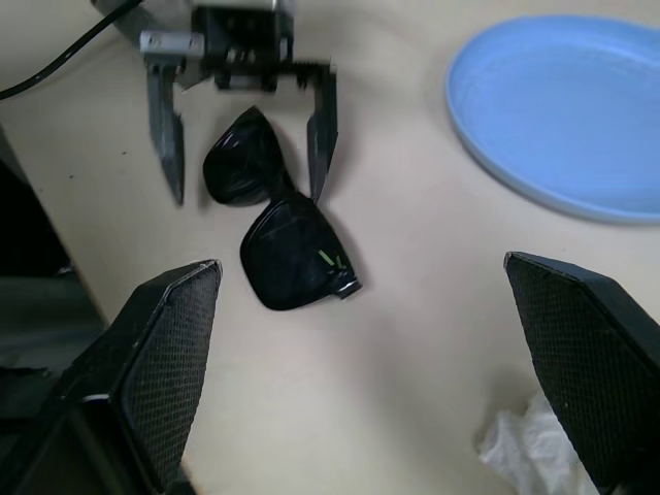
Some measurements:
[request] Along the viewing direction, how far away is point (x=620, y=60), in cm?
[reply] 29.7 cm
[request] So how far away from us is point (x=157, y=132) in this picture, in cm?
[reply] 22.4 cm
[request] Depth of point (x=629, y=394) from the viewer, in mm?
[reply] 61 mm
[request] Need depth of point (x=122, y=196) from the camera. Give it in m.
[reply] 0.261 m
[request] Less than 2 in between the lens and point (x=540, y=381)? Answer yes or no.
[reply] no
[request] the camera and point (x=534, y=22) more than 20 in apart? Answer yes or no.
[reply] no
